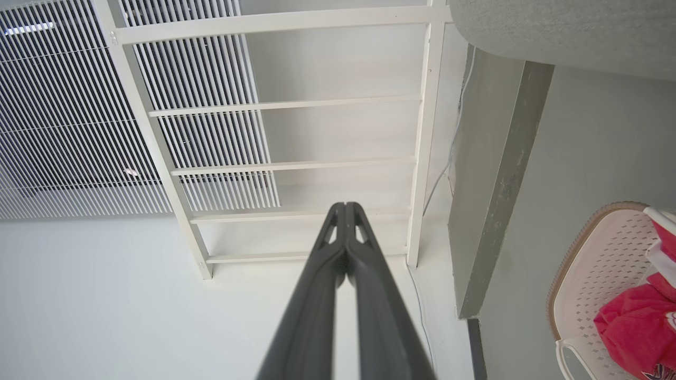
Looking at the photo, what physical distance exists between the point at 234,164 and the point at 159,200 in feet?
1.879

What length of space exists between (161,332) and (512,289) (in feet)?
4.257

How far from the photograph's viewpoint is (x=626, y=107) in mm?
416

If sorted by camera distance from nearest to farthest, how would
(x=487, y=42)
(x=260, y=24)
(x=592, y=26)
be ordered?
(x=592, y=26), (x=487, y=42), (x=260, y=24)

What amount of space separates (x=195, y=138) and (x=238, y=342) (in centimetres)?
78.6

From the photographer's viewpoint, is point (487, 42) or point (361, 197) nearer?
point (487, 42)

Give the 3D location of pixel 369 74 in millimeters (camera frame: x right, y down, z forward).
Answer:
(111, -418, 941)

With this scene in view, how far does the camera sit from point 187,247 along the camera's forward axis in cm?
112.4

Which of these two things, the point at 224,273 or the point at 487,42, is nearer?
the point at 487,42

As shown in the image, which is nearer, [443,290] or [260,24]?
[260,24]

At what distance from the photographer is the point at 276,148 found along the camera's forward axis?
107.4 cm

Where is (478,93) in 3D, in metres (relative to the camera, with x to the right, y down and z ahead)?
(0.422, -0.290, 0.775)

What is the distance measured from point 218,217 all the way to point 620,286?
3.448 ft

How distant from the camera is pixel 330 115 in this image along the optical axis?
3.327ft

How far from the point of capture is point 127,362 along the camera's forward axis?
977mm

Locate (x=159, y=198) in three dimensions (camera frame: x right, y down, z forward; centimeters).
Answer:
(-81.4, 4.2, 114.9)

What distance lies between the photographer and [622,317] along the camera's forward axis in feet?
1.140

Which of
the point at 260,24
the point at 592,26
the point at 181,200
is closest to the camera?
the point at 592,26

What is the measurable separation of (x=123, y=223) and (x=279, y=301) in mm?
830

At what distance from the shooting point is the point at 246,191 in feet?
3.134

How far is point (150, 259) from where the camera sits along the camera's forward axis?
3.649ft

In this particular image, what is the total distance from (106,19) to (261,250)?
0.876 meters

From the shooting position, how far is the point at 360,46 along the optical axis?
896mm
